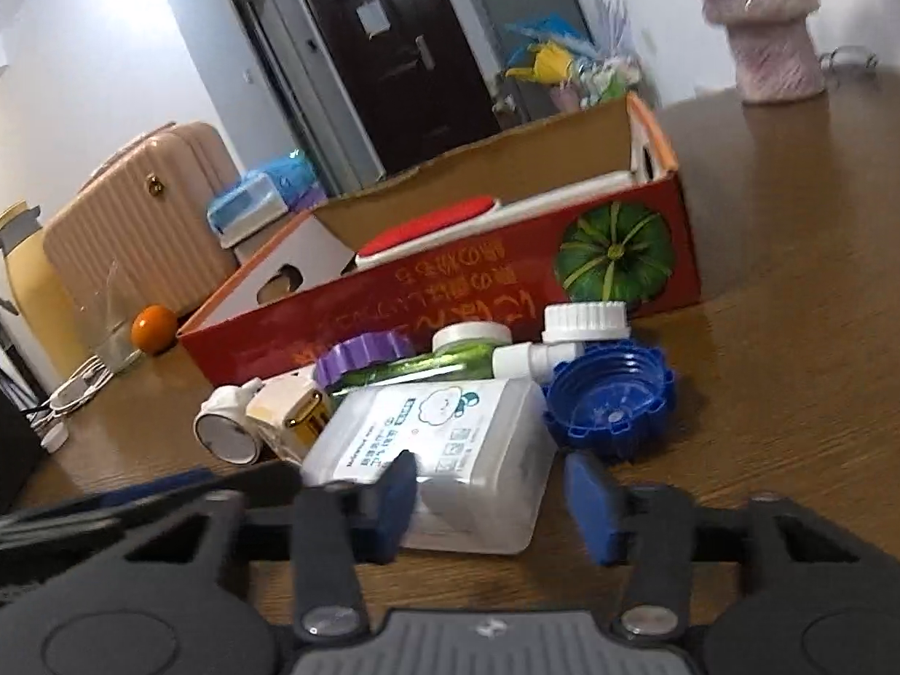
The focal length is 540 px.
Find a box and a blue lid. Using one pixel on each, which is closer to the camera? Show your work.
Box: pixel (492, 275), depth ≈ 26.5 cm
Blue lid: pixel (612, 399), depth ≈ 20.7 cm
Comparison: 20.7 < 26.5
Closer to the camera: blue lid
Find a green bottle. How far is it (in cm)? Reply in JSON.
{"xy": [434, 366], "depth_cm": 24.7}
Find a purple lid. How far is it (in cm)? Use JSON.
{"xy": [365, 355], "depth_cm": 25.8}
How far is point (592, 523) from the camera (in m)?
0.099
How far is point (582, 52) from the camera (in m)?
2.191
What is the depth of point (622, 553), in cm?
8.7
